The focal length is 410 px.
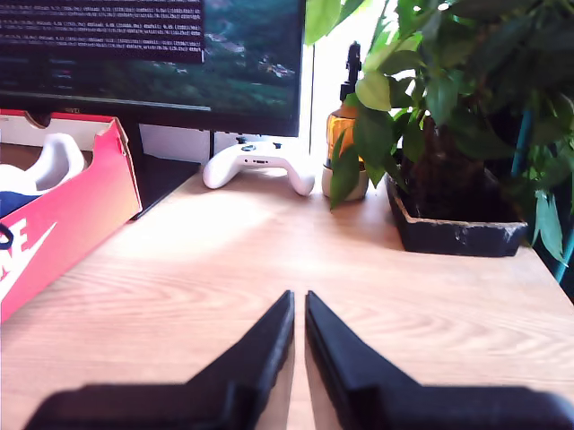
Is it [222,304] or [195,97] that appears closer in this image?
[222,304]

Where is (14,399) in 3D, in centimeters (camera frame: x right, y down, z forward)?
(-18.8, 12.6, 27.5)

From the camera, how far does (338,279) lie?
0.396 meters

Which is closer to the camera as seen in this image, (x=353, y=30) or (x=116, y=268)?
(x=116, y=268)

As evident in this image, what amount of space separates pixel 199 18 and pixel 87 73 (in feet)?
0.497

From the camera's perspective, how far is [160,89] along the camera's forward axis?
446 millimetres

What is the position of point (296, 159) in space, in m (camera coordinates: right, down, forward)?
(0.006, -0.078, 0.565)

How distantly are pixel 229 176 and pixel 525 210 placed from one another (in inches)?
14.87

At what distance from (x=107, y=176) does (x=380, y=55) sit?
0.302 meters

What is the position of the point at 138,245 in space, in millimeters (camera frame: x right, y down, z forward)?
(-167, 34, 445)

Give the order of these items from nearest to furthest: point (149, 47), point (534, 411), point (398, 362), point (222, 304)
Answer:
point (534, 411)
point (398, 362)
point (222, 304)
point (149, 47)

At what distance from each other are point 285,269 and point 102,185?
0.206m

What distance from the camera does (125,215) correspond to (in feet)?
1.537

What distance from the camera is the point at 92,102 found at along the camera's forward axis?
471 millimetres

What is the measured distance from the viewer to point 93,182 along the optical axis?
0.405 m

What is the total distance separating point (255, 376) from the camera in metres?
0.080

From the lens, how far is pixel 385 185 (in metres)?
0.595

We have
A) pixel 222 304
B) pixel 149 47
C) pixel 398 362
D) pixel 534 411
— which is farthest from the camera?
pixel 149 47

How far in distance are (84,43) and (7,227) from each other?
9.67 inches

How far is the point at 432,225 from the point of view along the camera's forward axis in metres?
0.419

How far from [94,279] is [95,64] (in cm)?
23.8

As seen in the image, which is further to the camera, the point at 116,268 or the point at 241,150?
the point at 241,150

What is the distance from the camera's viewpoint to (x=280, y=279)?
1.296ft
